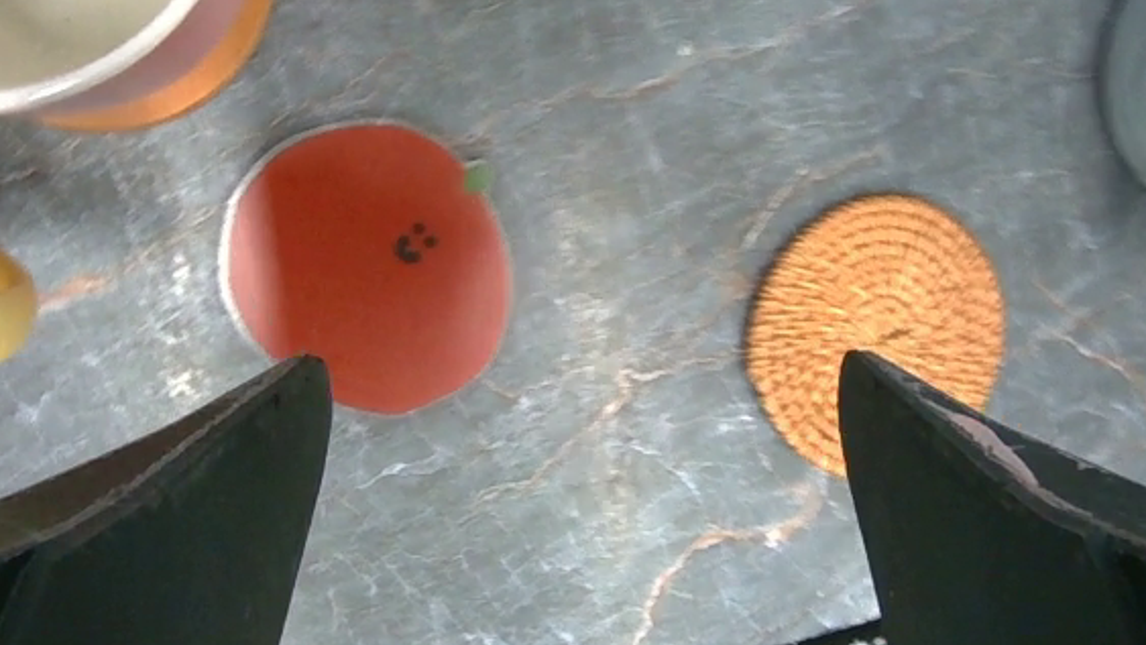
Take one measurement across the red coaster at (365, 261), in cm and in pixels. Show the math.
Actual size ~ 8.7 cm
Edges: (242, 182), (500, 341)
Size in the image = sqrt((500 - 242)**2 + (341 - 182)**2) = 303 px
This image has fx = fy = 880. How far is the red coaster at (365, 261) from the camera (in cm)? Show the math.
Distance = focal length * actual size / size in the image = 880 * 8.7 / 303 = 25.3 cm
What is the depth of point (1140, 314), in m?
0.342
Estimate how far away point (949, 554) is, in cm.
10.2
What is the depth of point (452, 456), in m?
0.270
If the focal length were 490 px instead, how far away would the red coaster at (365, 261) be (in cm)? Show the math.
Distance = focal length * actual size / size in the image = 490 * 8.7 / 303 = 14.1 cm
